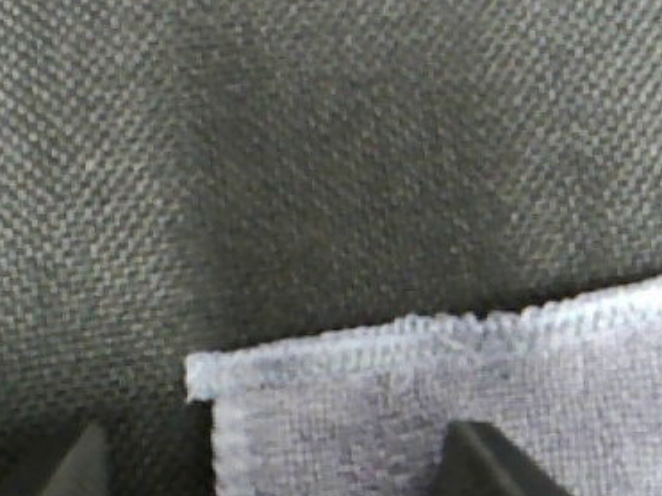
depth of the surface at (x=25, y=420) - 4.6 in
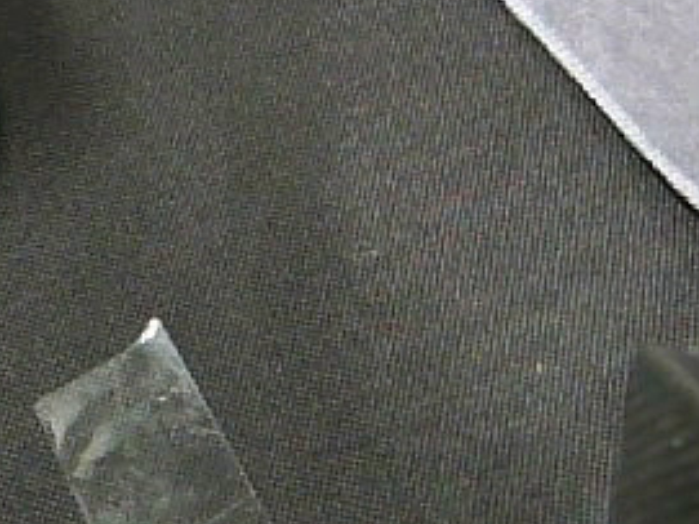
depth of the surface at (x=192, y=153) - 16.2 in
